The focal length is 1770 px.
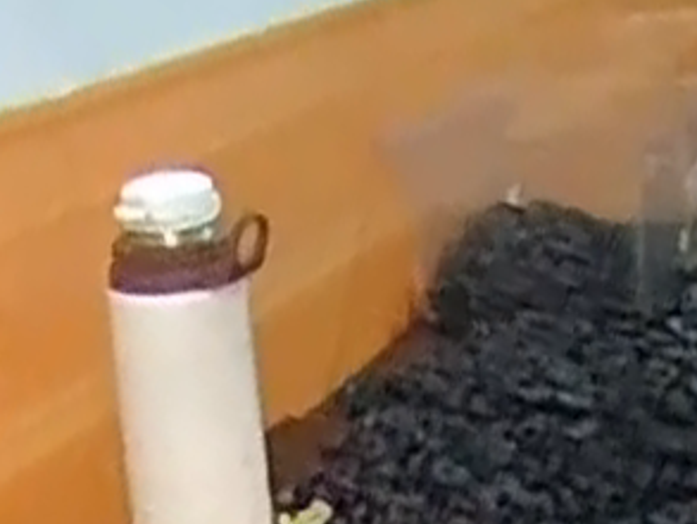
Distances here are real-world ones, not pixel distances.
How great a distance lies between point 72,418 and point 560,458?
270mm

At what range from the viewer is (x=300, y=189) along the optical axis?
4.151 ft

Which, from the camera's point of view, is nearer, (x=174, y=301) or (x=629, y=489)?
(x=174, y=301)

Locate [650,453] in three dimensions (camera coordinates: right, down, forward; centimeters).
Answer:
(17.2, 10.9, 100.7)

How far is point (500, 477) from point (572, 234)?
440 mm

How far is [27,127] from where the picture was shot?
0.901 m

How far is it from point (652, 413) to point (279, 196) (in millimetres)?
353

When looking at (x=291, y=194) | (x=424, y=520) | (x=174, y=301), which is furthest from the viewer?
(x=291, y=194)

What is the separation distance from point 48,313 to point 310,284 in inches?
16.74

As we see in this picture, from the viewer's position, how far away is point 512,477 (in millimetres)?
977

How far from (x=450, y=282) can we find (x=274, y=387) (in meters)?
0.198

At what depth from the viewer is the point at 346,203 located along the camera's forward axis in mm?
1263

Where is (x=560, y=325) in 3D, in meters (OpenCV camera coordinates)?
(0.138, 0.041, 1.149)

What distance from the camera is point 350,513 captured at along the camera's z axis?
3.174 feet

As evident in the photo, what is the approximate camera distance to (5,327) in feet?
3.064

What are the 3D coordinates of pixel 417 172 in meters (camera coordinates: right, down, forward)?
(0.057, -0.073, 1.452)

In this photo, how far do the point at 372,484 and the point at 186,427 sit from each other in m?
0.171

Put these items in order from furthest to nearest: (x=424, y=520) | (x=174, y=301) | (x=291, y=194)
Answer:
(x=291, y=194)
(x=424, y=520)
(x=174, y=301)

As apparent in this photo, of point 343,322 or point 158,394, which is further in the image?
point 343,322

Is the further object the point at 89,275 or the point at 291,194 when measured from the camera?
the point at 291,194

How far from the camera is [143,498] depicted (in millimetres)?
902

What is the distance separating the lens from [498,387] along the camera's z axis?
1.063m

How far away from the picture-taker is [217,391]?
0.858 m
